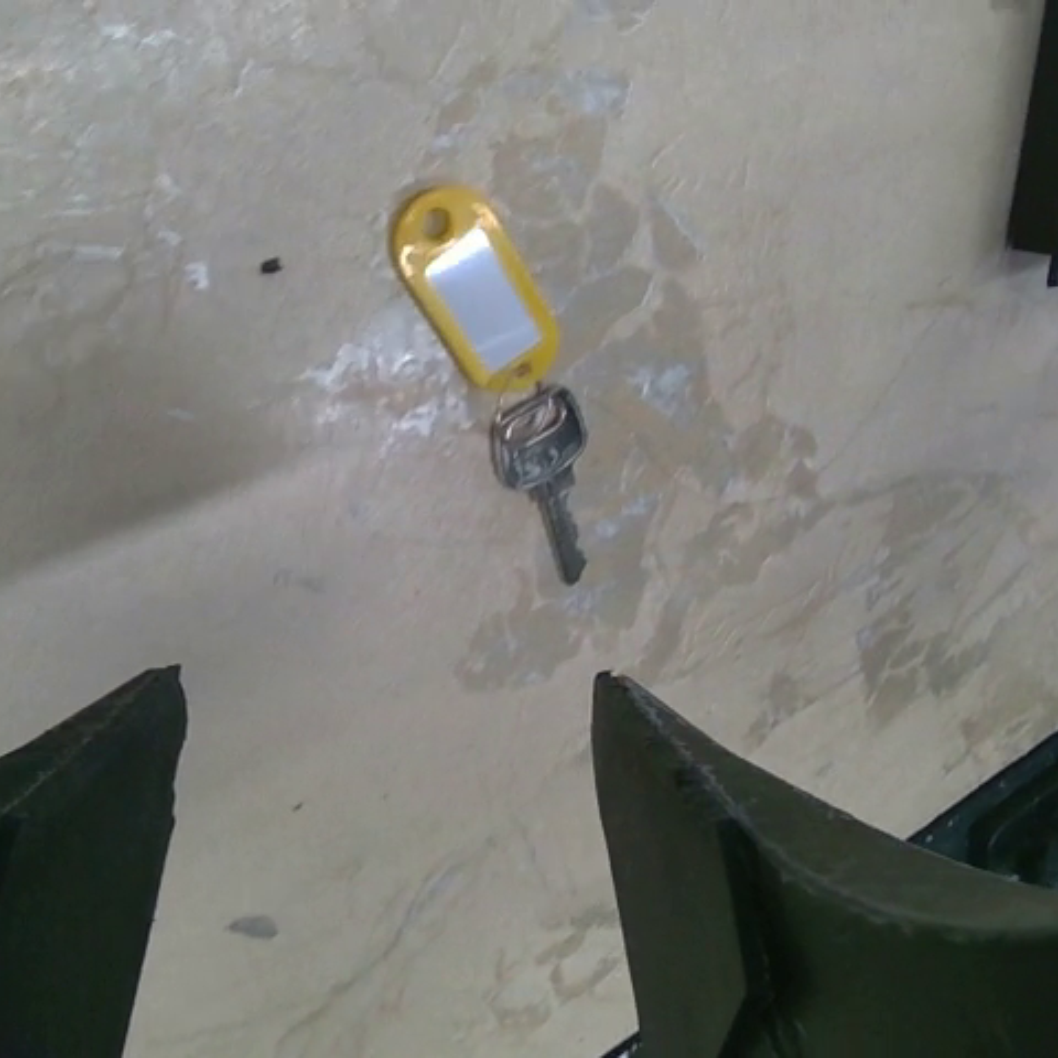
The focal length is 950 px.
**Please work out how wide the yellow key tag near (459,263) is.**
23 mm wide.

**Next: the yellow key tag near (459,263) or the thin metal key near (536,435), which is closer to the camera?**
The yellow key tag is the nearer one.

